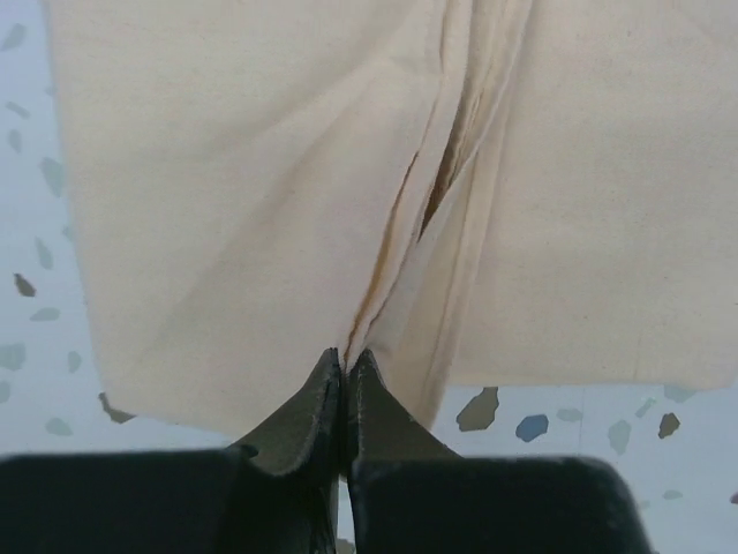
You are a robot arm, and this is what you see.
the cloth at (480, 191) left-right relation to gripper = right
the cloth at (480, 191) forward separation from the jaw tips along the approach axis = 6.2 cm
